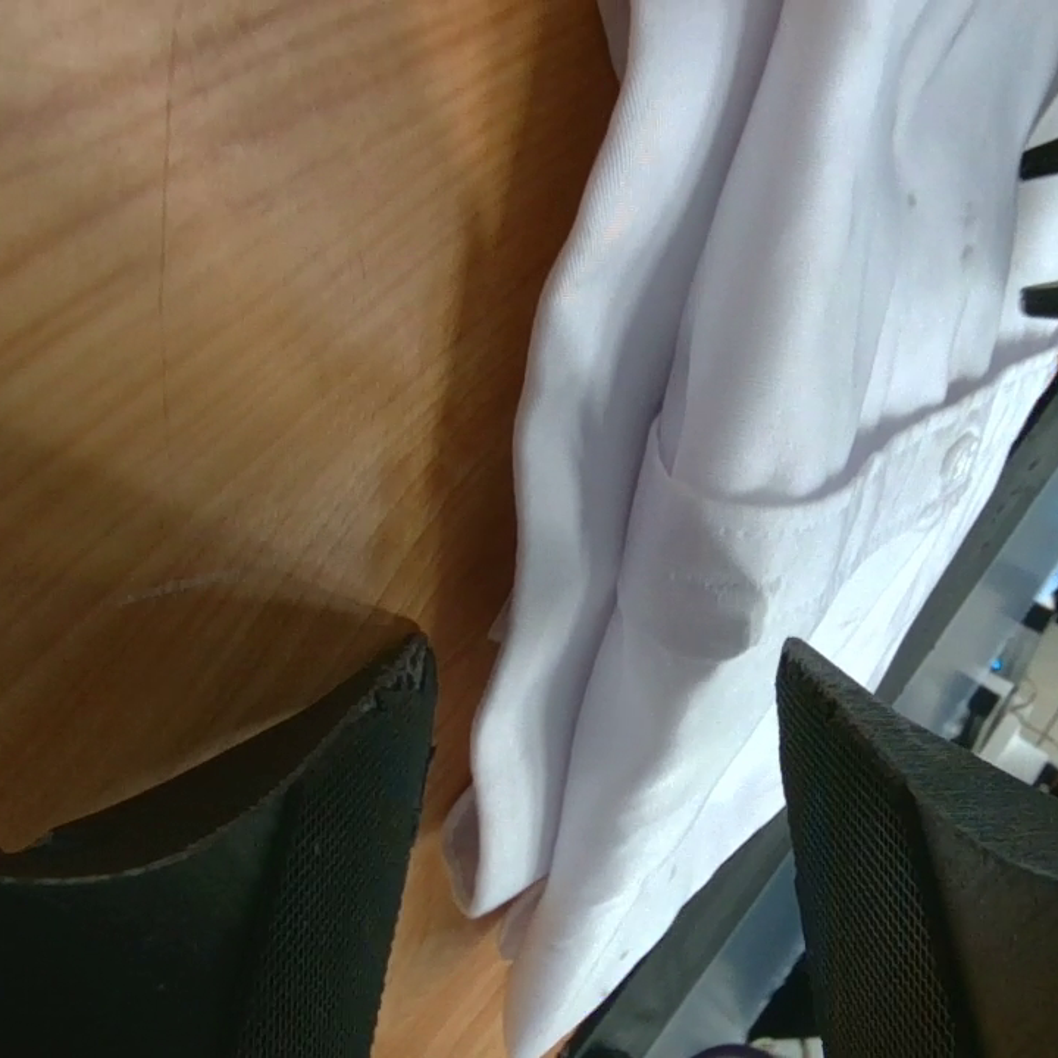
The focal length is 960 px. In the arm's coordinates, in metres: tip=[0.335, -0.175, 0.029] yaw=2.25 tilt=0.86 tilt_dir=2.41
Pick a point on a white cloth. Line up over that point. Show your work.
White cloth: pixel (810, 240)
Where the gripper would land: (567, 636)
Error right in the picture: about 0.029 m
Error up in the picture: about 0.061 m
Picture right, in the arm's axes = (cos(yaw), sin(yaw)) = (cos(2.25), sin(2.25)) = (-0.628, 0.778)
Picture up, in the arm's axes = (-sin(yaw), cos(yaw)) = (-0.778, -0.628)
Move = error right * picture right + error up * picture up = 0.029 * (-0.628, 0.778) + 0.061 * (-0.778, -0.628) = (-0.066, -0.016) m
Goal = tip + move = (0.335, -0.175) + (-0.066, -0.016) = (0.269, -0.191) m
Distance to move = sqrt((-0.066)^2 + (-0.016)^2) = 0.068 m
Lined up before moving (within 0.02 m)? 0.068 >= 0.02, so no
